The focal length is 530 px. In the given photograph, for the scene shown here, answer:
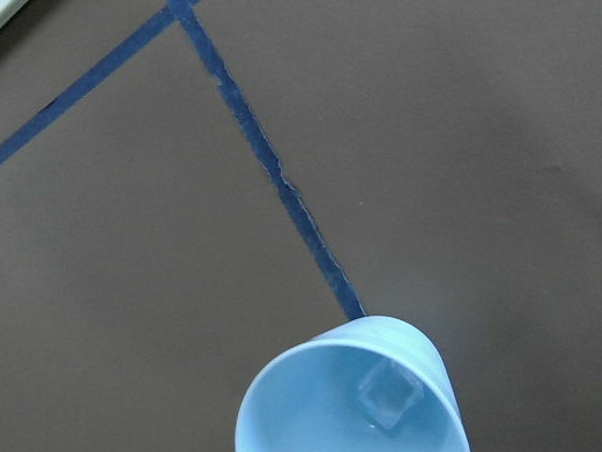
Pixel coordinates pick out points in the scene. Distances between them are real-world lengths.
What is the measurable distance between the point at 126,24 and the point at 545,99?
0.686ft

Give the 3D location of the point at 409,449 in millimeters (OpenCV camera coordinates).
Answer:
(46, 95, 228)

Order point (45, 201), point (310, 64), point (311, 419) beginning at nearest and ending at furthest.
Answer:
point (311, 419) < point (310, 64) < point (45, 201)

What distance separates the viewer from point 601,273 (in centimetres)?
22.3

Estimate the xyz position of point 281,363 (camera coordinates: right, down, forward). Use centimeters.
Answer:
(-0.7, 4.7, 18.1)

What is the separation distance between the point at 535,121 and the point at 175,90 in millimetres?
172

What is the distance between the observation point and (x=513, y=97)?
228 millimetres

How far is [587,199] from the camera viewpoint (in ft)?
0.730

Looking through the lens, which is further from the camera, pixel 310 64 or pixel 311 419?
pixel 310 64

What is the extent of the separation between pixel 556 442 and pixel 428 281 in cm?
8.6

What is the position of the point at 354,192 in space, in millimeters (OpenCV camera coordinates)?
(25, -16, 250)

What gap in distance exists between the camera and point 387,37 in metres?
0.242

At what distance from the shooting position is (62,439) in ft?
1.007

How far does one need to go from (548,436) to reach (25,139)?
0.307 m

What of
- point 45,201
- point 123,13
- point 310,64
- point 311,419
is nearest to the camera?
point 311,419

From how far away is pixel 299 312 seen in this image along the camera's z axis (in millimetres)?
261

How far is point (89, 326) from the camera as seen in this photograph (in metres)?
0.297

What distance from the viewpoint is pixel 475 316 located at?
0.238m

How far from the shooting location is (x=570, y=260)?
8.88 inches

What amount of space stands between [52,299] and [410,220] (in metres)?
0.206

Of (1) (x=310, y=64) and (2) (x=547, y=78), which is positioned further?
(1) (x=310, y=64)

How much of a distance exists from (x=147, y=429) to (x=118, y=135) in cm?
16.0

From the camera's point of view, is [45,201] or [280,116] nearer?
[280,116]
